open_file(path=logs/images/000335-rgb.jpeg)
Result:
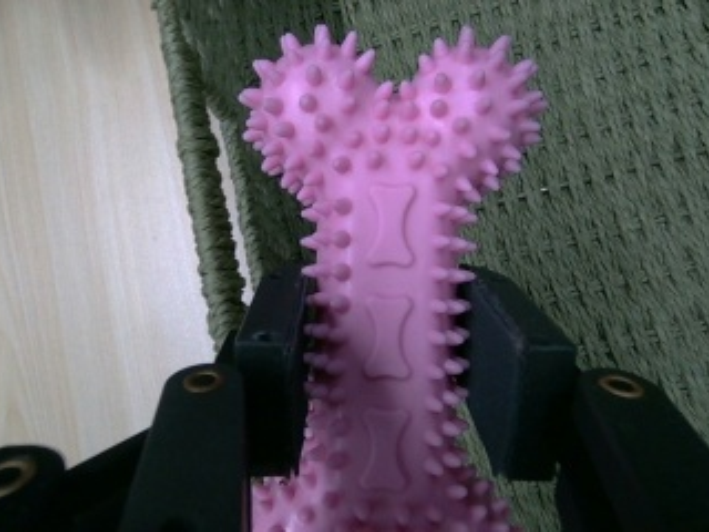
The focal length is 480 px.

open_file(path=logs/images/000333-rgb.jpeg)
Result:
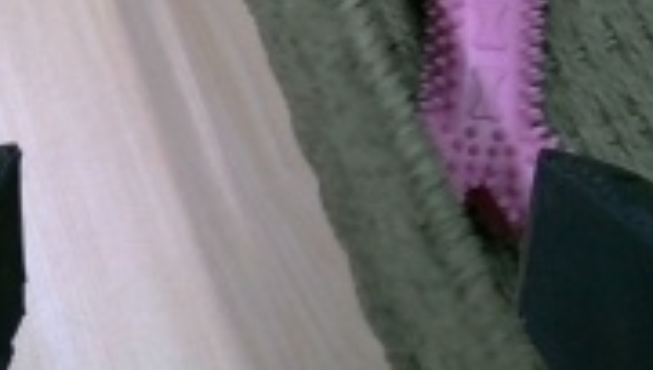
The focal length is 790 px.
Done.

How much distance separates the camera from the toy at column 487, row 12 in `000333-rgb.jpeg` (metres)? 0.231 metres, roughly.
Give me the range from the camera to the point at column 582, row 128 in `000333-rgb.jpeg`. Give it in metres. It's about 0.256 metres away.
